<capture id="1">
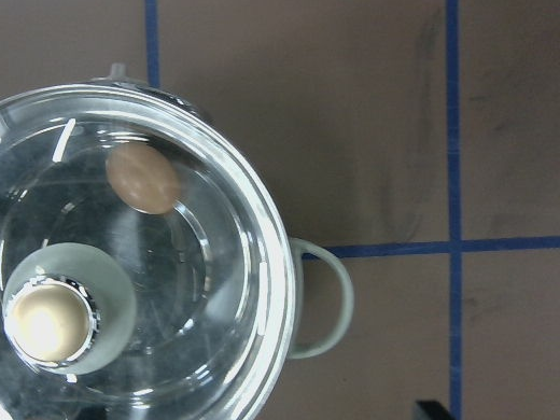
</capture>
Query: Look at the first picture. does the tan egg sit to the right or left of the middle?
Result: left
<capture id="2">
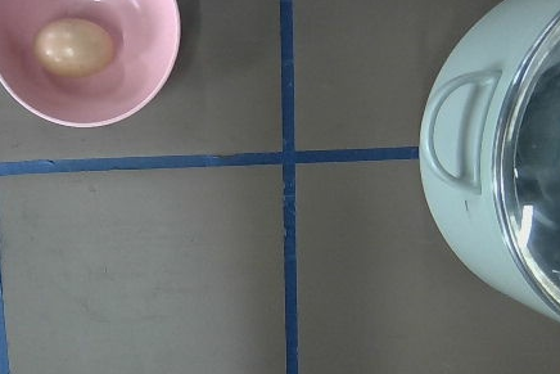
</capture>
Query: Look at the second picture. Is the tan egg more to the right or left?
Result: left
